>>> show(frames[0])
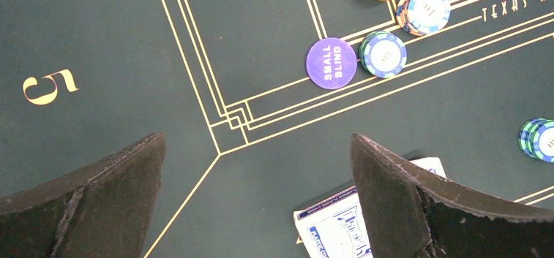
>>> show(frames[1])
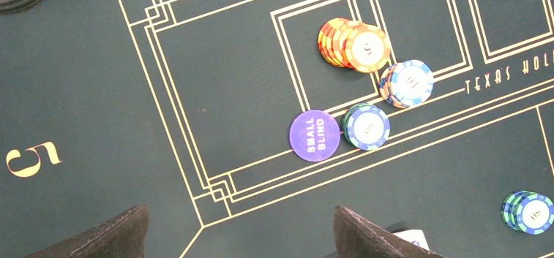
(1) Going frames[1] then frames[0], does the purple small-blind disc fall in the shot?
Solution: no
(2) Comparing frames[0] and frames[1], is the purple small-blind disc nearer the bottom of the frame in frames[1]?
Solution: yes
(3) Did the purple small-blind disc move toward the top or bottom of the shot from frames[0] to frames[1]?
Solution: bottom
